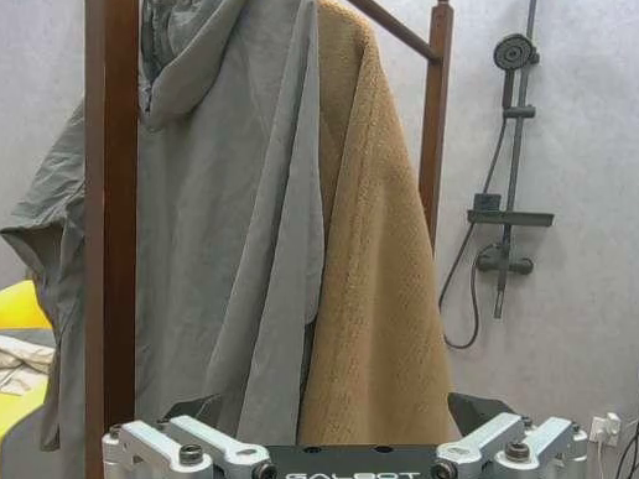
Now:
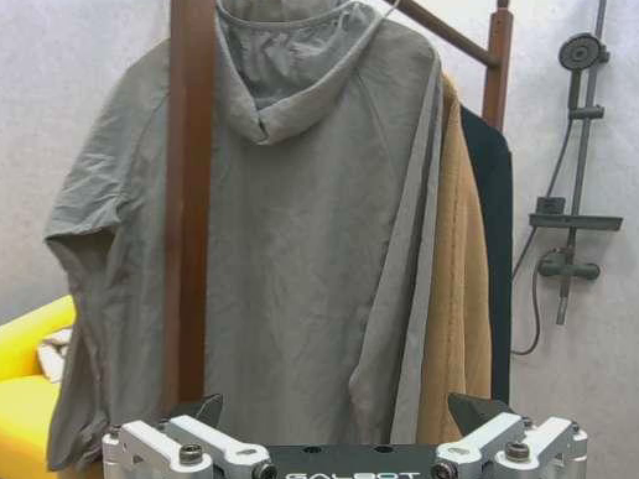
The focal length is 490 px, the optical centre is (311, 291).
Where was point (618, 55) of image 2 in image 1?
[547, 57]
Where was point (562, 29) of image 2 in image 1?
[496, 29]
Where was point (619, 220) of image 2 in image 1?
[551, 217]
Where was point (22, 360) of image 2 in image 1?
out of view
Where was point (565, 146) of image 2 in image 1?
[500, 144]
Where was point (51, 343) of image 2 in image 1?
out of view
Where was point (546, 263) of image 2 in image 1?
[484, 258]
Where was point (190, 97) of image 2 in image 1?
[110, 75]
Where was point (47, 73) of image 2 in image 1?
out of view
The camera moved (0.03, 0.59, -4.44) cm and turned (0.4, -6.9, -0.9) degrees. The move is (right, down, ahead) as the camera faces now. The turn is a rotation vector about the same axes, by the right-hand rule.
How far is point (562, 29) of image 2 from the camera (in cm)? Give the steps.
Same point in image 1: (496, 29)
Lens distortion: small
Corrected for the turn = (496, 29) rotated by (-0.4, 6.9, 0.9) degrees = (571, 22)
Disparity in x = 571 − 562 = 9 px, too small to triangulate
Estimated depth ≈ 170.2 cm
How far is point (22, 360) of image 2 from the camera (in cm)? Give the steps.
Same point in image 1: out of view, so can't triangulate
Estimated depth ≈ 179.4 cm
